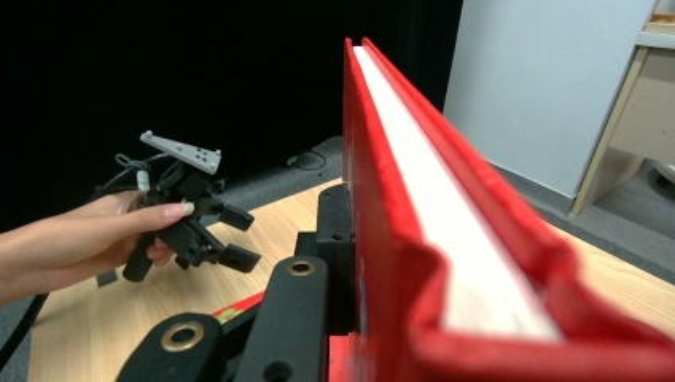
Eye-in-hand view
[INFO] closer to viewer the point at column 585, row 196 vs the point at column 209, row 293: the point at column 209, row 293
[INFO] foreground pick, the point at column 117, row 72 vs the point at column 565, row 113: the point at column 117, row 72
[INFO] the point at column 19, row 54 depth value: 0.9 meters
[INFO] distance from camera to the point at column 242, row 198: 1.7 meters
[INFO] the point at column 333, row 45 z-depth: 1.5 meters
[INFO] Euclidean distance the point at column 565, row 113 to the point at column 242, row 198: 1.4 meters
